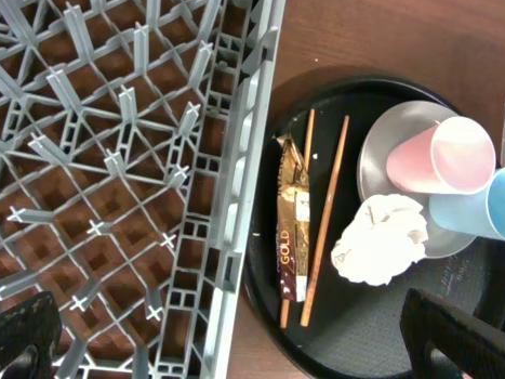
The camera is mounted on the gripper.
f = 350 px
Prompt: lateral delta fingertips to the small pale blue cup at pixel x=497, y=214
Response: Right by 27.6 cm

Prompt: how far in front of the tool tip is the pink cup at pixel x=442, y=162, along the approach
Response: 24.2 cm

Prompt: whats the distance to the plate at pixel x=411, y=117 from the gripper fingers
Response: 40.4 cm

Prompt: The white tissue at pixel x=377, y=248 is on the left or the right of the end effector?
Response: Right

Prompt: If we only count the gripper's forward direction, how far is the small pale blue cup at pixel x=497, y=214 from the fingertips?
Response: 24.2 cm

Prompt: Should the TCP slide left or right to align with the pink cup at pixel x=442, y=162?
Response: Right

